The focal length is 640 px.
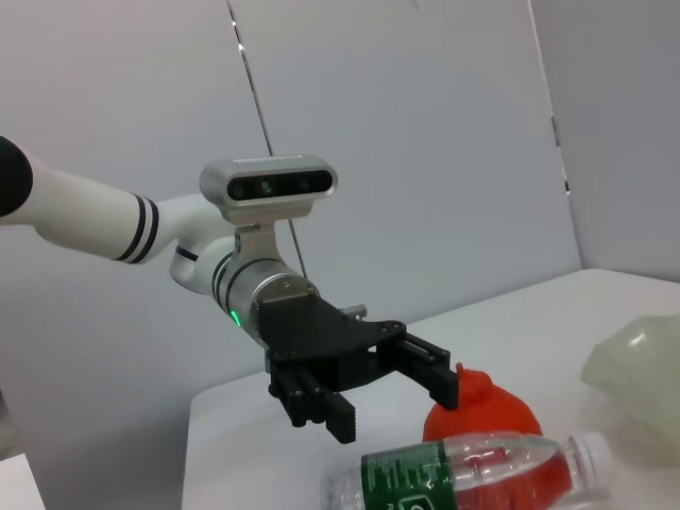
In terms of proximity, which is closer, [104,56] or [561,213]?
[104,56]

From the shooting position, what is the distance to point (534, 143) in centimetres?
92.5

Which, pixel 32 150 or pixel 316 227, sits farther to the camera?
pixel 316 227

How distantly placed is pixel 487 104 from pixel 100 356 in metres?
0.615

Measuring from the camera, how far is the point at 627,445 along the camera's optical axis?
1.499 feet

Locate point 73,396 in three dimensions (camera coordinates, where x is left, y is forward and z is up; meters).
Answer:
(0.343, 0.816, -0.176)

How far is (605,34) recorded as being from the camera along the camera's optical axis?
78.9 cm

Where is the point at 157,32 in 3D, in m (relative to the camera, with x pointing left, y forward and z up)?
(0.231, 0.794, 0.275)

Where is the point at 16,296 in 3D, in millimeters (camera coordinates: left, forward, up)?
(400, 787, -49)

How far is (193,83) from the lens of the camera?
81.1cm

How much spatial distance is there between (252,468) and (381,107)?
0.506 metres

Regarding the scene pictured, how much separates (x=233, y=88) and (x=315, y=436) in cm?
45.5

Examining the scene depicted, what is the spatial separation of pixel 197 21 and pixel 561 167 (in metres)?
0.540

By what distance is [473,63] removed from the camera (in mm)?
891

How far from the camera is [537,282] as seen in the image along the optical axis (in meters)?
0.954

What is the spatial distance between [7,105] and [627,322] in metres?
0.744

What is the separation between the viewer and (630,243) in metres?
0.857

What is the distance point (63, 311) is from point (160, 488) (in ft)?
0.864

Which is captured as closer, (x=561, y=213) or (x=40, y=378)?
(x=40, y=378)

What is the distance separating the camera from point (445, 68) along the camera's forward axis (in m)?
0.884

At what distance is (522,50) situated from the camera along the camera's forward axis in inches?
35.56
